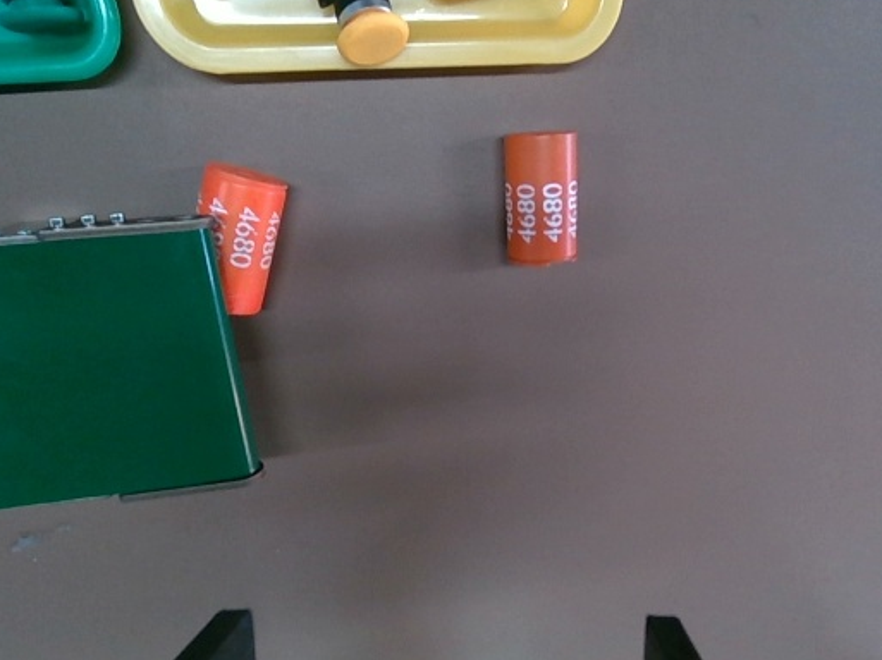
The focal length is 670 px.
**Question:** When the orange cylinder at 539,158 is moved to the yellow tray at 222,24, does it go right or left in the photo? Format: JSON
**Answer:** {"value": "left"}

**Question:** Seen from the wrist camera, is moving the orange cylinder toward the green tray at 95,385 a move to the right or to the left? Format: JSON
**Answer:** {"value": "left"}

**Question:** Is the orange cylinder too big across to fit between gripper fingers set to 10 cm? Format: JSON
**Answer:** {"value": false}

